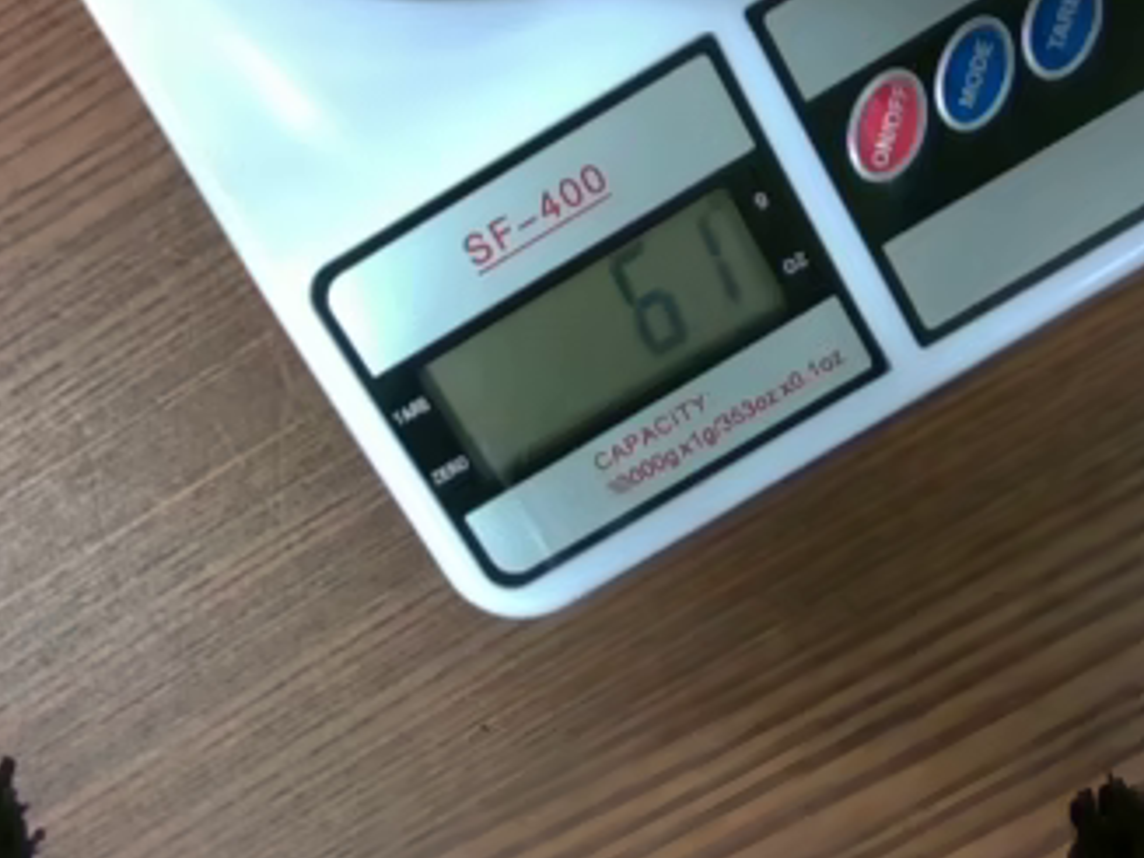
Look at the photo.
true length of the display located at column 662, row 302:
2 inches
the scale range from camera:
6 inches
